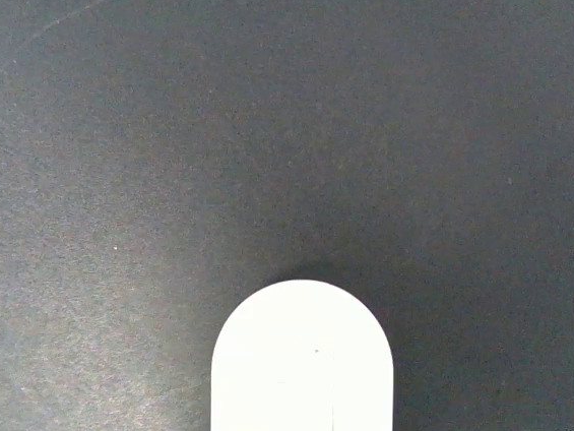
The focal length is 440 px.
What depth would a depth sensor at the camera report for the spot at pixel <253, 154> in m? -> 0.109
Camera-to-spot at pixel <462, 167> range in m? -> 0.109
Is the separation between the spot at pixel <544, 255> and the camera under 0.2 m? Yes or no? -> yes
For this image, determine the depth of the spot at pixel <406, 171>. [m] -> 0.109
